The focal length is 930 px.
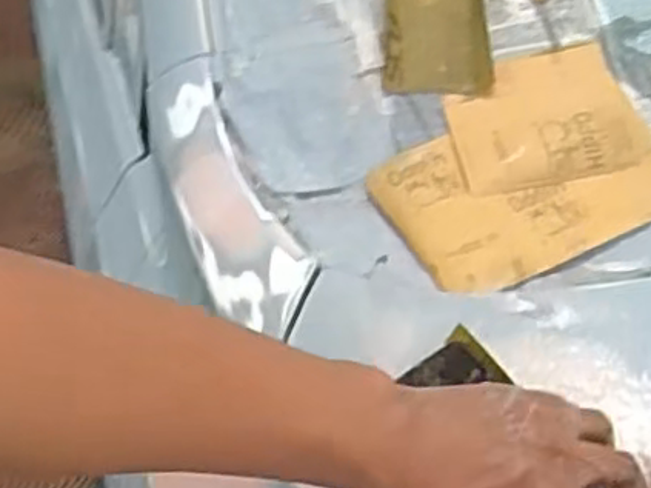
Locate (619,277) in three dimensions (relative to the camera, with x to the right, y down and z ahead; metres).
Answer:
(0.213, 0.024, 0.659)

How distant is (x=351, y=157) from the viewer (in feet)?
2.43

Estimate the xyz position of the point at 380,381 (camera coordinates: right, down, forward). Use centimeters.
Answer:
(2.9, 7.0, 48.3)

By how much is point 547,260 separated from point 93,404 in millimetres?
405

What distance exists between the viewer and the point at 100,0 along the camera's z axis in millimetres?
990

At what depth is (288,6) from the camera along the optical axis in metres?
0.77

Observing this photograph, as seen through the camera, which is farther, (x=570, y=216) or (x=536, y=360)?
(x=570, y=216)

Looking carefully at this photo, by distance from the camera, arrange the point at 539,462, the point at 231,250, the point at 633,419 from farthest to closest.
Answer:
the point at 231,250
the point at 633,419
the point at 539,462

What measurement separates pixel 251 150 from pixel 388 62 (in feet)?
0.44

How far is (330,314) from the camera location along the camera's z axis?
0.64 m

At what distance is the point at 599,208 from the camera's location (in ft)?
2.31

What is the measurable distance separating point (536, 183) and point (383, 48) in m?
0.17

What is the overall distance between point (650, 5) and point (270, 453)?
1.765 feet

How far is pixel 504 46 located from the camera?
2.491 ft

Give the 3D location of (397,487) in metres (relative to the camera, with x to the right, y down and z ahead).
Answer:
(0.037, 0.122, 0.474)

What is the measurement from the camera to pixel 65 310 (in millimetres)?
380

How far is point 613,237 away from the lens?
695 millimetres

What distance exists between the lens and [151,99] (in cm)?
78.0

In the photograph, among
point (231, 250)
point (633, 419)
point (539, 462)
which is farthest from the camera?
point (231, 250)

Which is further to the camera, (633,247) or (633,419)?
(633,247)

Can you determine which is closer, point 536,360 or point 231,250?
point 536,360

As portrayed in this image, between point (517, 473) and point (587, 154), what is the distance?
324mm
